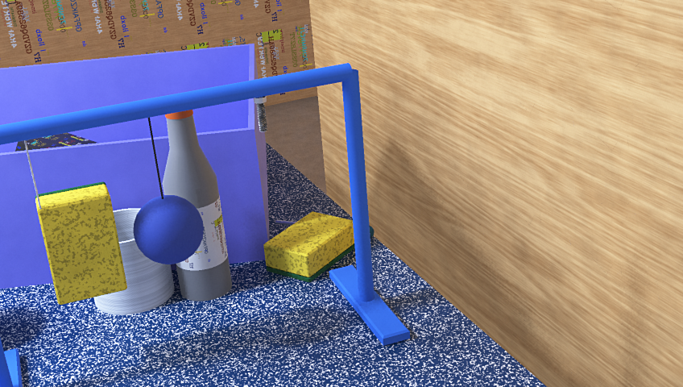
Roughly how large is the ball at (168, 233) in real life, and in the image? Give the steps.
True size ≈ 6.5 cm
Opposite edges: (168, 195), (168, 264)
Size in pixels = 264 - 195 = 69 px
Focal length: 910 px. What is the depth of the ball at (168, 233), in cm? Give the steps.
Distance from the camera = focal length · true size / size in pixels = 910 · 6.5 / 69 = 85.7 cm
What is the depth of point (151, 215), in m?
0.86
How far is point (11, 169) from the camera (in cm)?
104.7
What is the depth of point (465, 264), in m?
1.52
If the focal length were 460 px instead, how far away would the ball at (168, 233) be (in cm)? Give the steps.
Distance from the camera = focal length · true size / size in pixels = 460 · 6.5 / 69 = 43.3 cm
